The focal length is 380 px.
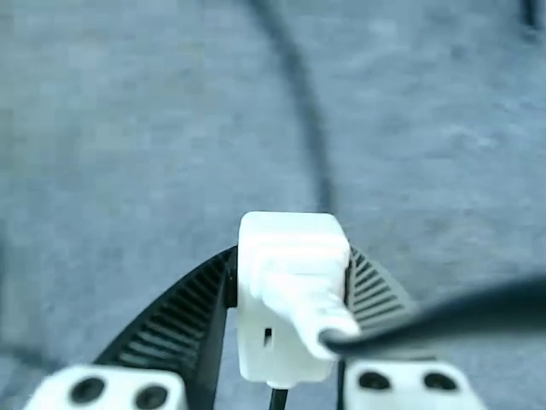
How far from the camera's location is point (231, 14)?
133 mm

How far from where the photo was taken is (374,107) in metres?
0.139

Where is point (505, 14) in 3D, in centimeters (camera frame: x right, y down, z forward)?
(7.4, -6.1, 12.3)

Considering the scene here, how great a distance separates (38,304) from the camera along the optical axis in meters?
0.198

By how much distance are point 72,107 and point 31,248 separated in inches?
2.98

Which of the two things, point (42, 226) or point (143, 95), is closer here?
point (143, 95)

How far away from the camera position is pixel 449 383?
7.6 cm

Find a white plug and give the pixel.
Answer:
(286, 299)

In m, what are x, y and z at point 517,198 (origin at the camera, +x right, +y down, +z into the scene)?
(0.092, -0.003, 0.145)

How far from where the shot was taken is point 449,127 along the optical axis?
138mm

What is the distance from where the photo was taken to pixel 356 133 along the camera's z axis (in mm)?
144

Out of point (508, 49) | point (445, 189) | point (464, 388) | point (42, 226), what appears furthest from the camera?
point (42, 226)

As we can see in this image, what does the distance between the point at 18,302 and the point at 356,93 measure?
0.195 m

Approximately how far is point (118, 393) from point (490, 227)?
141mm

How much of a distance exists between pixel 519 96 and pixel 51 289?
0.716 ft

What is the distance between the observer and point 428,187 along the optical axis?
0.148 m

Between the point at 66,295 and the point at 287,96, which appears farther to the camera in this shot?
the point at 66,295

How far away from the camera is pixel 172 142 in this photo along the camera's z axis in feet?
0.507
